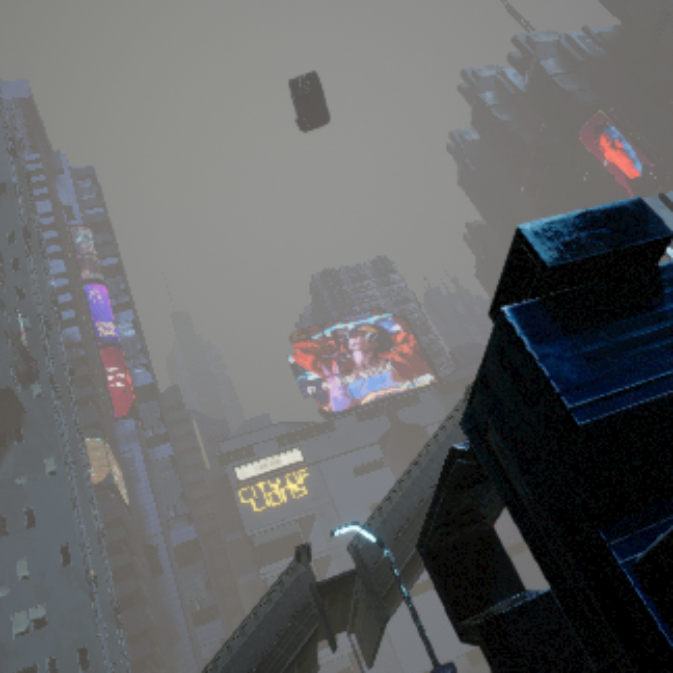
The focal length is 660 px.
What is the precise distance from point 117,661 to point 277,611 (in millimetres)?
29398

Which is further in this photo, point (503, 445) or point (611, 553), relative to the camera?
point (503, 445)

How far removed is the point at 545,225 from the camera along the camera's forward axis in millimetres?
4744

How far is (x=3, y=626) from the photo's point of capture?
35.9 m

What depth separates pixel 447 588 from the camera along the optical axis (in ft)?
28.4

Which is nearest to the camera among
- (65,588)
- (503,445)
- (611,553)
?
(611,553)

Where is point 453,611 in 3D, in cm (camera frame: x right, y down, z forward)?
(160, 369, 847)

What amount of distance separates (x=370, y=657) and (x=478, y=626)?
1254 cm

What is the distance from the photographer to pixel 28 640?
35457 mm

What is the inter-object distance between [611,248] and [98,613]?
127 feet

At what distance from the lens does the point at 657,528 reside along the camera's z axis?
13.4 ft

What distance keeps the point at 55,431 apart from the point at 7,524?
639 centimetres

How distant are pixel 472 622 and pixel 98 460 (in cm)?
7054

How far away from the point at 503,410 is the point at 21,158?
75268 millimetres

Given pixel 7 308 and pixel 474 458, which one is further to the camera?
pixel 7 308

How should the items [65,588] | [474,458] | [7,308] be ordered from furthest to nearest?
[7,308] → [65,588] → [474,458]

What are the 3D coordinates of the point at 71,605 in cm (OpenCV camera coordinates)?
(-1417, 1486, 3662)

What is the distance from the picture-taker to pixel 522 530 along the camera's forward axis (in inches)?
202

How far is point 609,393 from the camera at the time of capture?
418cm

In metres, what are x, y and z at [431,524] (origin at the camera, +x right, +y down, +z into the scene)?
(1.30, 2.54, 8.58)

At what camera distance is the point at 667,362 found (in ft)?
14.3

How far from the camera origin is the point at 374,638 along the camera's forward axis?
56.9 feet
